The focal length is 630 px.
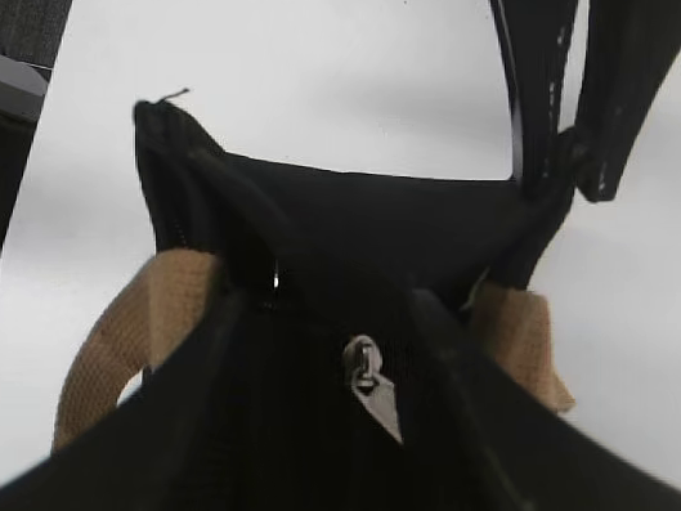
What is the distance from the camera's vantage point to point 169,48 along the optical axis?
332 mm

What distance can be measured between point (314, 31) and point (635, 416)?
0.258 m

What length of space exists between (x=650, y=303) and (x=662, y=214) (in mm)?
47

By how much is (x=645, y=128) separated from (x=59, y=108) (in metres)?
0.311

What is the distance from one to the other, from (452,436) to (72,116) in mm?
302

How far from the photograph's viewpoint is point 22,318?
315 mm

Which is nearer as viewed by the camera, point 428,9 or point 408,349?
point 408,349

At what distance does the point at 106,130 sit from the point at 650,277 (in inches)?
11.51

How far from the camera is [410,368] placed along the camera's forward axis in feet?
0.362

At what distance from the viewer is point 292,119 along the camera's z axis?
1.087 feet

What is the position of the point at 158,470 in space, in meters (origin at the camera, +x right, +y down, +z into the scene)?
(-0.019, 0.022, 0.068)

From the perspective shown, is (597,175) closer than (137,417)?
No

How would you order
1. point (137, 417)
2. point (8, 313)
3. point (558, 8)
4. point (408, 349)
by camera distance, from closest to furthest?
1. point (137, 417)
2. point (408, 349)
3. point (558, 8)
4. point (8, 313)

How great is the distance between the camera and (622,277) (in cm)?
33.1

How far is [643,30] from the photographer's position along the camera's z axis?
0.132m

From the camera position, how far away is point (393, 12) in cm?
33.9

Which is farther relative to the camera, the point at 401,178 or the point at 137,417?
the point at 401,178

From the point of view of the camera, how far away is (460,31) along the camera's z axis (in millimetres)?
340

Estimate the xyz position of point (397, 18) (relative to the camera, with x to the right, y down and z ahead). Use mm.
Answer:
(31, -130, 339)

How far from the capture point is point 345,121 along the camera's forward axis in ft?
1.091

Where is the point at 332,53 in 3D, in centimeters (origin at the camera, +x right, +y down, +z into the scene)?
(-0.4, -10.9, 33.6)

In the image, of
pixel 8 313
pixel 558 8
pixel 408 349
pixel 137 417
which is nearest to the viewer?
pixel 137 417

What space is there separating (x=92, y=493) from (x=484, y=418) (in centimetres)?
4.5
